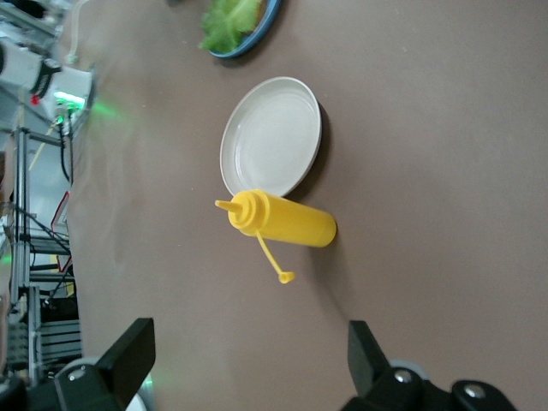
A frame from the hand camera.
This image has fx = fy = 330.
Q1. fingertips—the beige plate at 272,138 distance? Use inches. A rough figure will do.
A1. 15 in

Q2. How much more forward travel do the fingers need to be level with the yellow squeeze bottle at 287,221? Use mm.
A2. 178 mm

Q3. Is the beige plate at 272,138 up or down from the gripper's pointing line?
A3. up

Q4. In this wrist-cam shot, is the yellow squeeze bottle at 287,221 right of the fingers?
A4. yes

